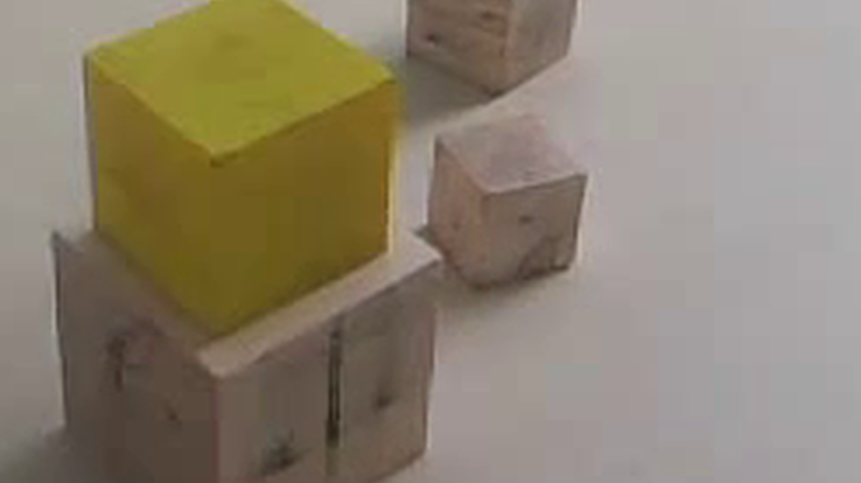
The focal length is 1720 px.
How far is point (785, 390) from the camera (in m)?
0.55
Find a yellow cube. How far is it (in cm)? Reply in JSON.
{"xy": [239, 124], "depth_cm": 42.7}
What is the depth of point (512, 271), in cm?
58.9
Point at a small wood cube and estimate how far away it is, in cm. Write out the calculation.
Position in the image: (502, 180)
Edge pixels: (507, 120), (507, 281)
Size in pixels = 281 - 120 = 161 px
Actual size ≈ 5.5 cm
Distance = focal length × actual size / size in pixels = 1720 × 5.5 / 161 = 58.8 cm
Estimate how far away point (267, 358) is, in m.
0.45
